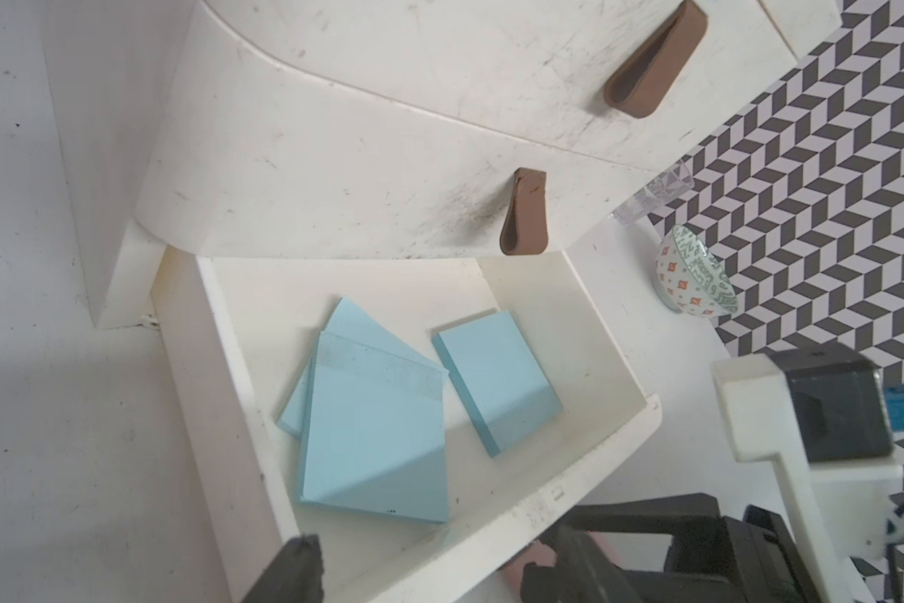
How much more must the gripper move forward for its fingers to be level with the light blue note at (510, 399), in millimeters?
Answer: About 182 mm
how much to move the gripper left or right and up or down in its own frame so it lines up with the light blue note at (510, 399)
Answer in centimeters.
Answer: Right by 5.8 cm and down by 12.3 cm
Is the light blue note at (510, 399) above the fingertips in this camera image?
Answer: Yes
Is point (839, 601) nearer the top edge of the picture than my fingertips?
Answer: No
